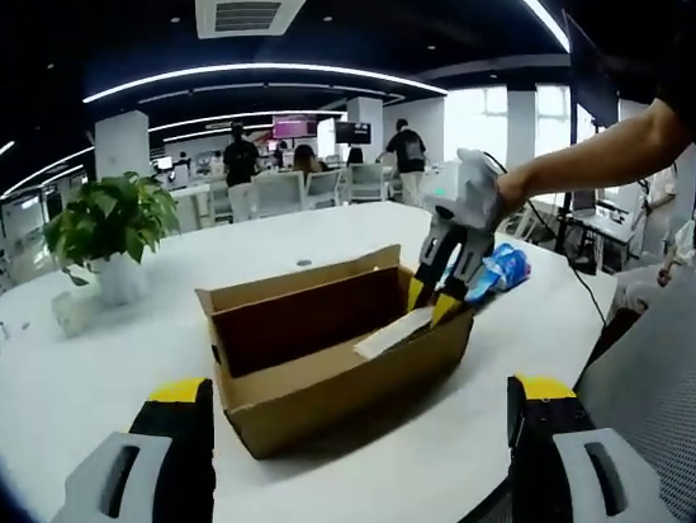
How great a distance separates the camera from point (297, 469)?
19.8 cm

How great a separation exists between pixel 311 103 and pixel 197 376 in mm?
7310

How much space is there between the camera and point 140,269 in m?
0.657

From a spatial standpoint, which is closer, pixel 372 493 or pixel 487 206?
pixel 372 493

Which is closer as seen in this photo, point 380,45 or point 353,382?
point 353,382

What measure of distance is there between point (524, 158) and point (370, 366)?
5316 millimetres

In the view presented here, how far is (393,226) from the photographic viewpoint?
3.102ft

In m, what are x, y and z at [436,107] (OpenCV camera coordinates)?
(2.031, -3.617, 5.289)

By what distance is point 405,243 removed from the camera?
2.539 ft

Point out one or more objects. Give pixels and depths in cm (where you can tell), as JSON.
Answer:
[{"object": "blue packet", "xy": [501, 269], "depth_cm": 49.4}, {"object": "potted plant", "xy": [112, 221]}, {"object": "open brown cardboard shoe box", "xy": [327, 373]}, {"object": "grey mesh chair", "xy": [670, 392]}]

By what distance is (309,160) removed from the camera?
2575 millimetres

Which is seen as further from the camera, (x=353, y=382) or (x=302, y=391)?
(x=353, y=382)

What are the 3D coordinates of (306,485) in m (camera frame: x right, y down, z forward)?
(-0.042, 0.206, 0.181)

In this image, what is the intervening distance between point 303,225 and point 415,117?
6.249 m

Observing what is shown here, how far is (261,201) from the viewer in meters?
2.219

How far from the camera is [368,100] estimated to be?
601.7cm

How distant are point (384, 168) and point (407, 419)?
11.682 ft

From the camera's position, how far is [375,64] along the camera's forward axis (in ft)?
13.407
